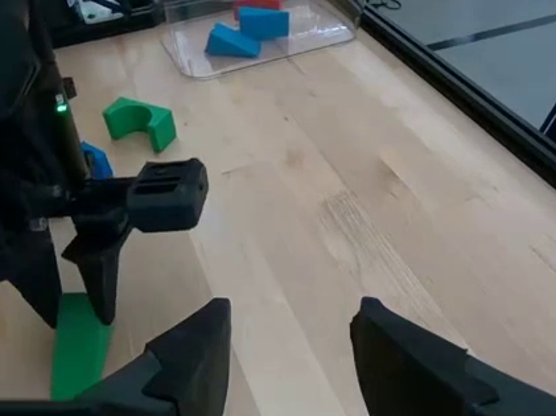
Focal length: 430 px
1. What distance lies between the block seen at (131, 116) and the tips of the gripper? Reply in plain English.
Distance from the fingertips to the block seen at (131, 116): 35 cm.
